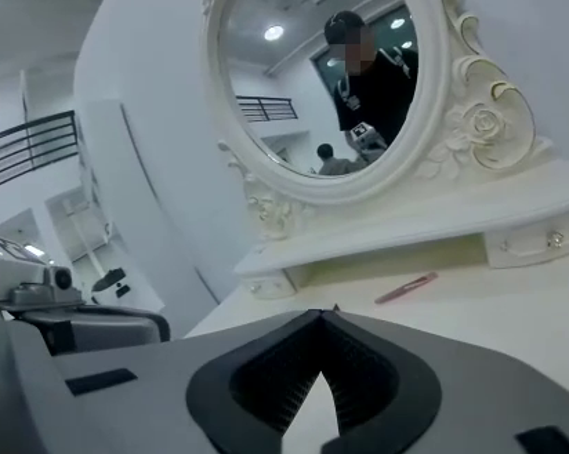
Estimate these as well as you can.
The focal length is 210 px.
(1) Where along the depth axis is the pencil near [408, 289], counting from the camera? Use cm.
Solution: The distance from the camera to the pencil near [408, 289] is 29.3 cm.
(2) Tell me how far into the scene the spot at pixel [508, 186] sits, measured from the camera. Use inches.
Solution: The spot at pixel [508, 186] appears at a camera distance of 7.8 in.
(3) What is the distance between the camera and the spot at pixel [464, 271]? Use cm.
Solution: Seen from the camera, the spot at pixel [464, 271] lies at a depth of 24.3 cm.
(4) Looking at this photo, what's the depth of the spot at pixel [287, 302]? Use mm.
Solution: The range from the camera to the spot at pixel [287, 302] is 467 mm.
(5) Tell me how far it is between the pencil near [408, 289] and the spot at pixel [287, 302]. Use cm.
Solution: Between the pencil near [408, 289] and the spot at pixel [287, 302], the distance is 26.6 cm.
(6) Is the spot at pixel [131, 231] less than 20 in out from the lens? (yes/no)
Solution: no
